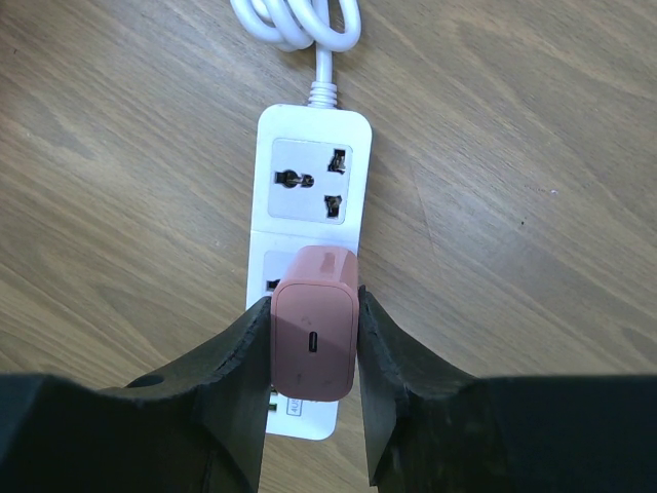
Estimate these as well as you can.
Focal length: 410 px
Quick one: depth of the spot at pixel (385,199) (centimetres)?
20.3

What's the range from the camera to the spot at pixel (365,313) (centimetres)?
12.0

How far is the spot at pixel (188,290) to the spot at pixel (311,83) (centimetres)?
12.6

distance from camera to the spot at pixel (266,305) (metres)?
0.129

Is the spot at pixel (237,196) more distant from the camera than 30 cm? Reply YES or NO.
NO

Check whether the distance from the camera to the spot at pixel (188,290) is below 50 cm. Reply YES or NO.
YES

